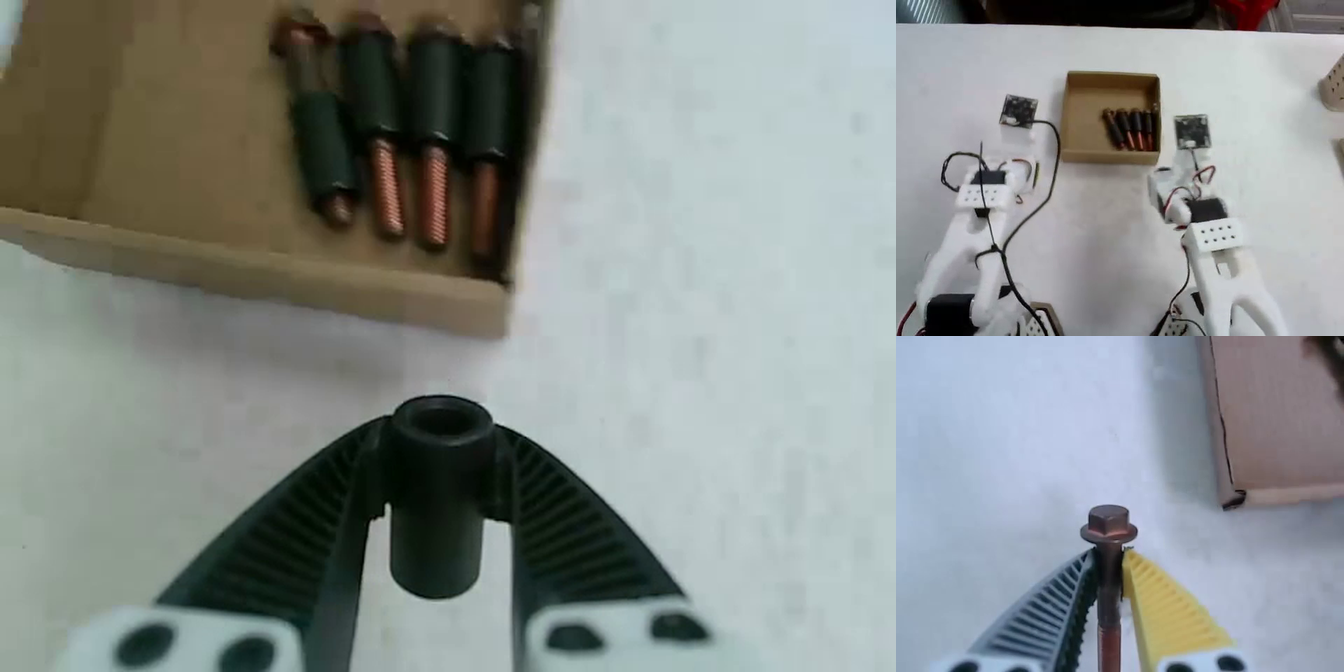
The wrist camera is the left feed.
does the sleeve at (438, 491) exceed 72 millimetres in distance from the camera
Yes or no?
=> yes
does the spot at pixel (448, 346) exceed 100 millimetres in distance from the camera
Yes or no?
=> yes
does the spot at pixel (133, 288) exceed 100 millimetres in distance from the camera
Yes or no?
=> yes
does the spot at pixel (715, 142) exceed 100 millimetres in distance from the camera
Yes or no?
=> yes
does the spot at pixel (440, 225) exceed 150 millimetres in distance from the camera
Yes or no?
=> yes
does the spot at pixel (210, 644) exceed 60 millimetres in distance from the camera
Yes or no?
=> yes
